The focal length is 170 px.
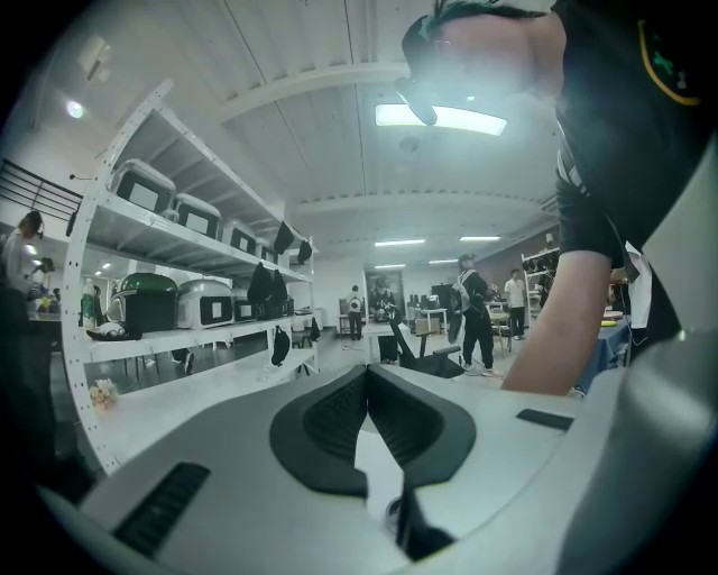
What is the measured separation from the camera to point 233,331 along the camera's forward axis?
29.32 inches

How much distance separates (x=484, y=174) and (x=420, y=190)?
1.05 m

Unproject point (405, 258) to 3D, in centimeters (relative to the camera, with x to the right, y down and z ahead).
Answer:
(137.2, -83.9, 514.1)

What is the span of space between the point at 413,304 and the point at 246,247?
16.147 feet

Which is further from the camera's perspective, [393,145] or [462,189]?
[462,189]

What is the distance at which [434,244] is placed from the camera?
4.75 m

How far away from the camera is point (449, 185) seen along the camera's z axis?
234.8 centimetres

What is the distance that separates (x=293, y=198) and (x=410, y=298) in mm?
4198

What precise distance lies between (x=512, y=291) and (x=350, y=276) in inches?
171.11

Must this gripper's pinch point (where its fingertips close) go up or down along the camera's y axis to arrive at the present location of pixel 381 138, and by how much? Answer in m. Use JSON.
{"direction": "up", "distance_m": 1.677}

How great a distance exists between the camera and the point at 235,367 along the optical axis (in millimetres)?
1167

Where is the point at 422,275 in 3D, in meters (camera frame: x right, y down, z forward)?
(1.920, -0.319, 5.160)

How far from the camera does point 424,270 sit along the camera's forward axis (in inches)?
203.11

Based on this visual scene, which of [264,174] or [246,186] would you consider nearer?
[246,186]

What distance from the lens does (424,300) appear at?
16.783 feet

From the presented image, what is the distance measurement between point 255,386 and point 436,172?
3.09 meters

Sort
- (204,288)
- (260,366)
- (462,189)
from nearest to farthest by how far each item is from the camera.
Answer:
(204,288), (260,366), (462,189)

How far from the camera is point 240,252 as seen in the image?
82.6 centimetres

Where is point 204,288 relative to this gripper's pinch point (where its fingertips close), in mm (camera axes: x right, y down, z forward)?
(-800, -42, 569)

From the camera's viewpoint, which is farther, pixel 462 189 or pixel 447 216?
pixel 447 216

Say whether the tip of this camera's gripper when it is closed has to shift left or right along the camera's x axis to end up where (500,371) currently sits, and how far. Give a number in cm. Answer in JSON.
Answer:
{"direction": "right", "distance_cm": 221.5}

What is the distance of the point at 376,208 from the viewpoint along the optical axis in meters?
2.76

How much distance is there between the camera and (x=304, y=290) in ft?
17.14

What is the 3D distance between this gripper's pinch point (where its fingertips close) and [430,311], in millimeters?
4994

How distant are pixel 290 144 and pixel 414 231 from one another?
3351 mm

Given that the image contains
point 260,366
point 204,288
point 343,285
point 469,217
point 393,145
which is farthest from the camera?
point 343,285

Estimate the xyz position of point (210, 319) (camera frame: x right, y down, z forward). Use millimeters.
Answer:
(-773, 173, 692)
